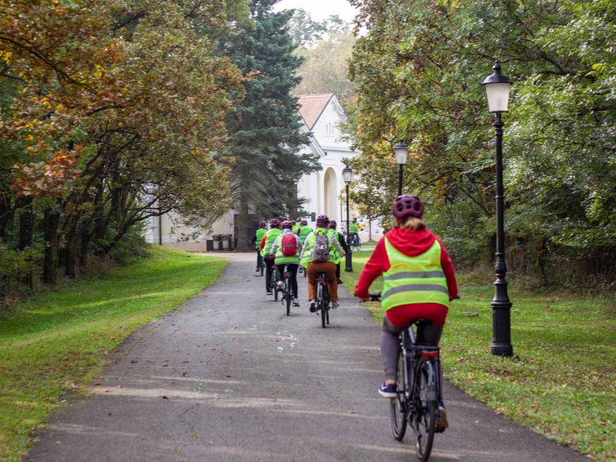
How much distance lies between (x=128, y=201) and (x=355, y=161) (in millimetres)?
13980

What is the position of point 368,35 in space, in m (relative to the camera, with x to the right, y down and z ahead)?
(2.09, -6.80, 27.37)

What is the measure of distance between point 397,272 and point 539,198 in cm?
1122

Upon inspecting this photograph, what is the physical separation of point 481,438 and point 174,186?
79.9ft

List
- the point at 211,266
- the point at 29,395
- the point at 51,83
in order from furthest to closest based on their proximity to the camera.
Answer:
1. the point at 211,266
2. the point at 51,83
3. the point at 29,395

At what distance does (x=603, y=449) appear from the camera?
20.3 ft

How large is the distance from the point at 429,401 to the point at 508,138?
398 inches

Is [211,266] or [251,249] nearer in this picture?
[211,266]

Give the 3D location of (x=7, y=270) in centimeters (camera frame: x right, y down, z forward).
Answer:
(-766, 101, 2019)

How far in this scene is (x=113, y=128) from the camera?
2418 centimetres

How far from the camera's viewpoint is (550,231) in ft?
58.8

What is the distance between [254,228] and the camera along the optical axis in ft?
183

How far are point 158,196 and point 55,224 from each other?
5.32 m

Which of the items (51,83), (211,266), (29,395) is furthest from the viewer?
(211,266)

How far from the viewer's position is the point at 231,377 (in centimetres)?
932

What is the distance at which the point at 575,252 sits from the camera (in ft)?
65.3

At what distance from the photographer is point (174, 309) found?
18.0 meters

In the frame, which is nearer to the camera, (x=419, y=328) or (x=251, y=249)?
(x=419, y=328)

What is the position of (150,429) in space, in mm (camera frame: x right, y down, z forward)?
(-1385, 1748, 6949)

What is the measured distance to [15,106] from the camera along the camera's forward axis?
39.7 feet

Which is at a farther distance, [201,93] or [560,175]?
[201,93]

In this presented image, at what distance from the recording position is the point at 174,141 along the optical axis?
26.3m

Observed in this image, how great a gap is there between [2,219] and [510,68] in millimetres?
14499
